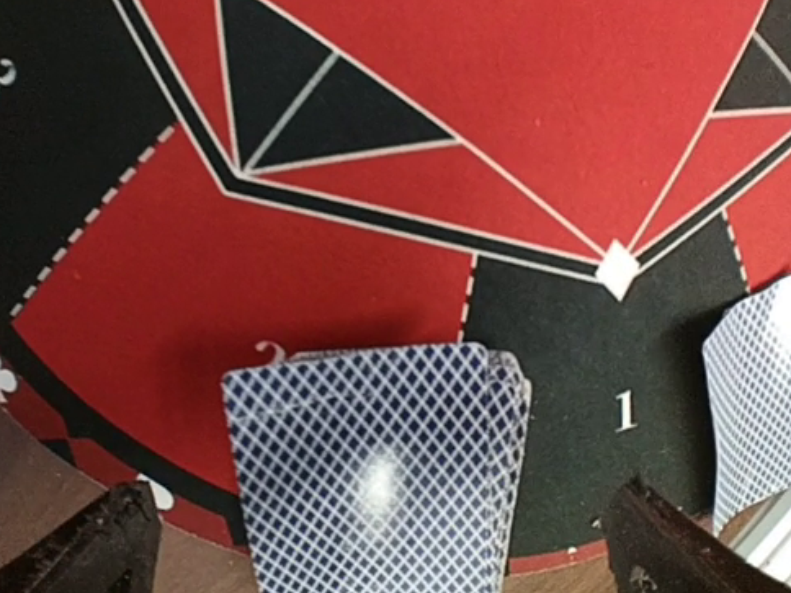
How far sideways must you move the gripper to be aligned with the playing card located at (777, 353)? Approximately 139 mm to the right.
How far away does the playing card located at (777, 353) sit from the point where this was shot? Its depth is about 156 mm.
